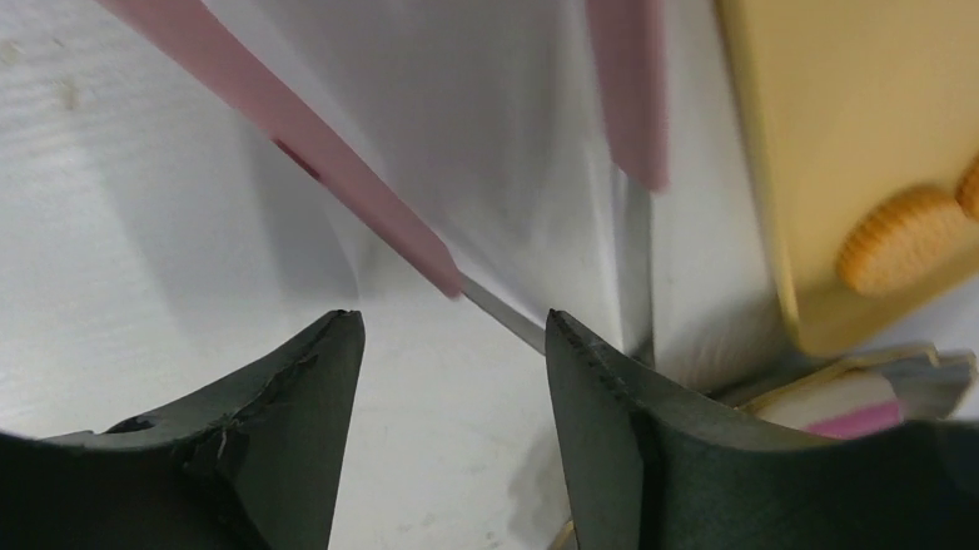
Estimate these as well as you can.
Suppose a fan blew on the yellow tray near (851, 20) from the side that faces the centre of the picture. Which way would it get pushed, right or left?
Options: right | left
right
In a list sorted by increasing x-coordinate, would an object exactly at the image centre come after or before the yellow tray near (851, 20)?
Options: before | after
before
